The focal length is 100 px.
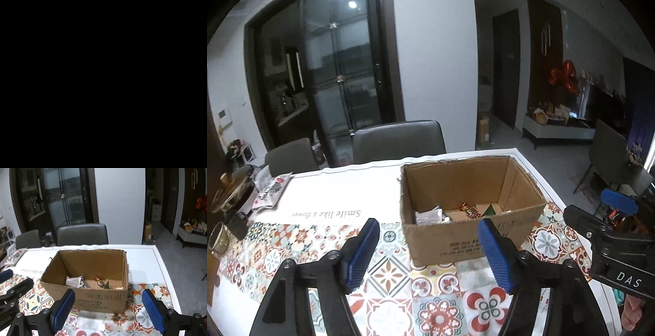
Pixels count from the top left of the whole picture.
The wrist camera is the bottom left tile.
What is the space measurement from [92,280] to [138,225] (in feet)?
3.75

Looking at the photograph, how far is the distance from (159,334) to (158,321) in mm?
266

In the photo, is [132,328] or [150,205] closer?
[132,328]

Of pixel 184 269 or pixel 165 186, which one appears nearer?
pixel 184 269

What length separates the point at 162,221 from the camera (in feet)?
9.56

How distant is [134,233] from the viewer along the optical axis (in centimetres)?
139.2

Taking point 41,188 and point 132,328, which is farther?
point 41,188

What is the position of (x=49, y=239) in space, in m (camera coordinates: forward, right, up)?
(2.263, -1.298, 0.318)

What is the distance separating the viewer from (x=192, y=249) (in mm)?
1691

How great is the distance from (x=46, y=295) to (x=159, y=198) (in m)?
3.75

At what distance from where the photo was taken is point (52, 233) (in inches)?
64.26

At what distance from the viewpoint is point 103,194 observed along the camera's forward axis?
3.730 ft

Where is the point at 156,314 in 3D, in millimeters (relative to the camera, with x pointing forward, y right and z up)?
(71, 47, -55)

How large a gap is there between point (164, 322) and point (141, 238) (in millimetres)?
1575

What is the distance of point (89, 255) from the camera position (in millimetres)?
343

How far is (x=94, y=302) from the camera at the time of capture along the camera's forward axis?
0.818ft

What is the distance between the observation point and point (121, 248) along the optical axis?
60.4 cm
